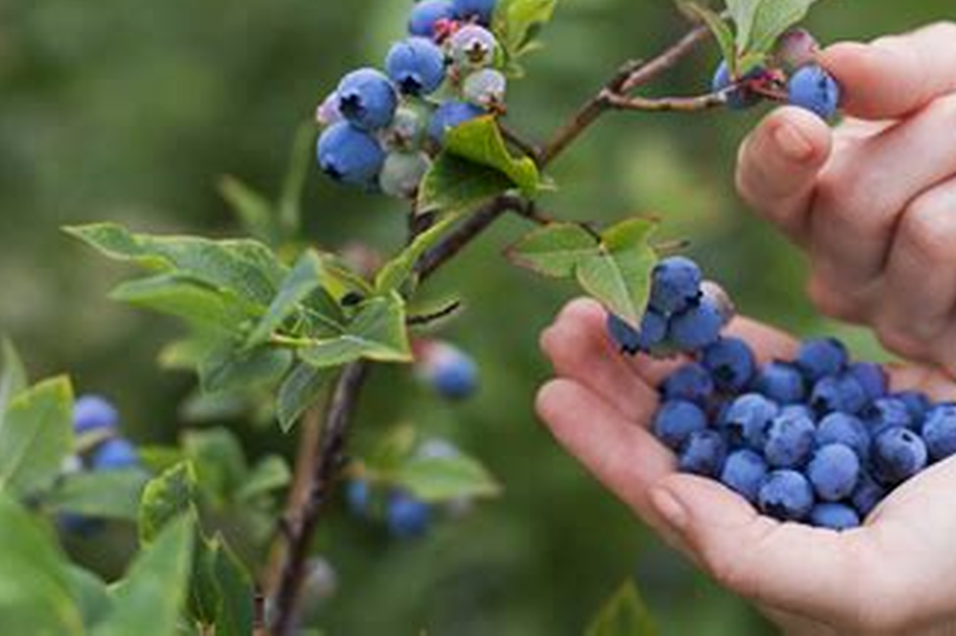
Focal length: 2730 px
Input: The pile of blueberries in palm at [801, 419] — depth?
(A) 637 mm
(B) 296 mm
Output: A
Input: What distance is there between the green leaf at [192, 257] and the spot at [707, 502]?
(A) 80 mm
(B) 129 mm
Output: B
Input: Estimate depth: the green leaf at [192, 257].
(A) 568 mm
(B) 310 mm
Output: A
Input: From the camera, how far is the spot at [763, 499]?
(A) 1323 mm
(B) 2817 mm
(C) 621 mm
Output: C
Input: Ranking the spot at [930, 343] and the spot at [707, 502] by distance from the camera, which comes out farther?
(A) the spot at [930, 343]
(B) the spot at [707, 502]
Output: A
Input: Find the depth of the spot at [869, 463].
(A) 292 mm
(B) 640 mm
Output: B
